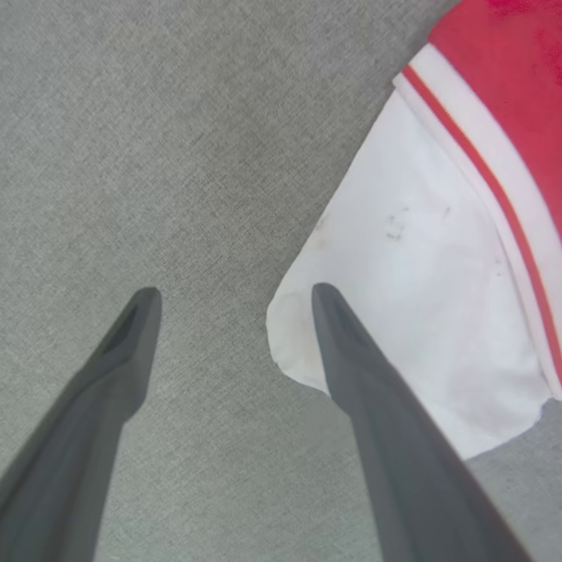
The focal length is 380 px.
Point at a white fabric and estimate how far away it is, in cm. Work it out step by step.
Pixel: (403, 247)
Edges: (319, 220), (532, 346)
Apparent span = √((532 − 319)² + (346 − 220)²) = 247 px
True span ≈ 11.0 cm
Depth = focal length × true span / apparent span = 380 × 11.0 / 247 = 16.9 cm
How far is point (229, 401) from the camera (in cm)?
18.8
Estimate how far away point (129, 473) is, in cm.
20.6
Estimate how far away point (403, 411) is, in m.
0.067
